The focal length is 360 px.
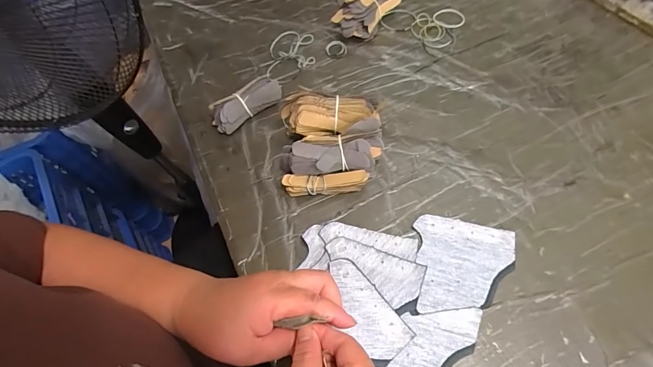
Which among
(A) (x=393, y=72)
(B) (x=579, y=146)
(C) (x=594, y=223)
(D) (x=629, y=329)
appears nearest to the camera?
(D) (x=629, y=329)

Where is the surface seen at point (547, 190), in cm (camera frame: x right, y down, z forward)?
(25.3, 0.8, 41.9)

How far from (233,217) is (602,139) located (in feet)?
1.494

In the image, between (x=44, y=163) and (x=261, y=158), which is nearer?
(x=261, y=158)

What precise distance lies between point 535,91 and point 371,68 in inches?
8.84

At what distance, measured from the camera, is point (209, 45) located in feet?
1.923

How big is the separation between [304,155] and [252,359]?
0.216 metres

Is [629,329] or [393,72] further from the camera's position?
[393,72]

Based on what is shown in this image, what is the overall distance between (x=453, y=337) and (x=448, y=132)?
0.816 feet

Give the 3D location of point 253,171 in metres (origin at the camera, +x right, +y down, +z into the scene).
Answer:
(-0.091, -0.015, 0.460)

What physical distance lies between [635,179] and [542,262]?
15.7cm

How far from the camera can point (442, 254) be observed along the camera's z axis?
1.284 feet

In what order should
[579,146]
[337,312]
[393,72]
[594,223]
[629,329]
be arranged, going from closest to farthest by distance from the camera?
1. [337,312]
2. [629,329]
3. [594,223]
4. [579,146]
5. [393,72]

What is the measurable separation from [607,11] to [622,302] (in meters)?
0.450

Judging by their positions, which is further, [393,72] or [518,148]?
[393,72]

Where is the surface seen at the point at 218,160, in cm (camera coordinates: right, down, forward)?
(-13.9, -3.0, 47.1)

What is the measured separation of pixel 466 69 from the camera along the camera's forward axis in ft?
1.708

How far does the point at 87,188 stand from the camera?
938 millimetres

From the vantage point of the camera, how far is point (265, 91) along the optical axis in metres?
0.495

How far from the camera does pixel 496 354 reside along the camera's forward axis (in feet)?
1.114

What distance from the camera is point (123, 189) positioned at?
39.03 inches

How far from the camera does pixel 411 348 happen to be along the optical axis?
34.5cm

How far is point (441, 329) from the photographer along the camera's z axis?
35.2cm
